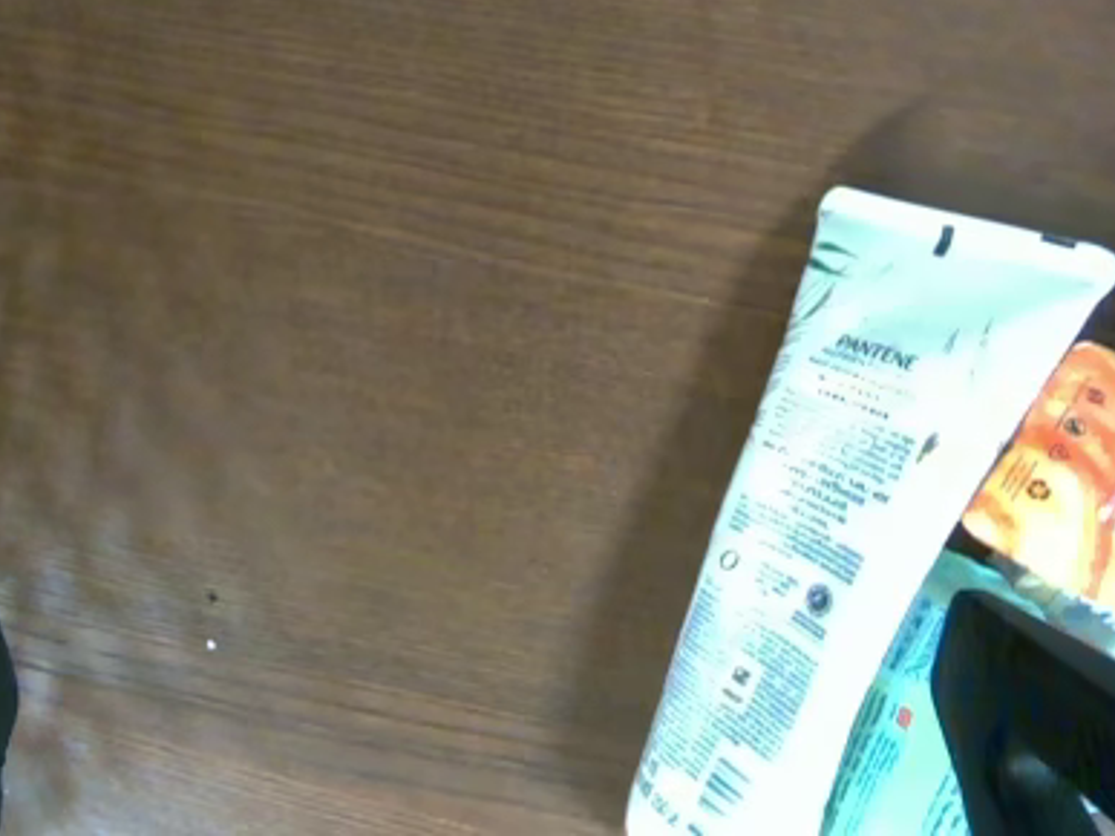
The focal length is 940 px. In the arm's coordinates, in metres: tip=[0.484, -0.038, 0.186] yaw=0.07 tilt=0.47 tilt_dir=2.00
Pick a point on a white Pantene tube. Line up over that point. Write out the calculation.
White Pantene tube: at (943, 307)
Going straight down, the gripper lands at: (587, 419)
Gap right in the image ≈ 0.089 m
Gap up in the image ≈ 0.037 m
Image right, in the arm's axes = (cos(yaw), sin(yaw)) = (cos(0.07), sin(0.07)) = (0.998, 0.070)
Image up, in the arm's axes = (-sin(yaw), cos(yaw)) = (-0.070, 0.998)
Move = gap right × image right + gap up × image up = 0.089 × (0.998, 0.070) + 0.037 × (-0.070, 0.998) = (0.086, 0.043) m
New position = tip + move = (0.484, -0.038) + (0.086, 0.043) = (0.570, 0.005) m
Distance to move = √(0.086² + 0.043²) = 0.096 m
Lined up to begin with (within 0.02 m)? 0.096 ≥ 0.02, so no
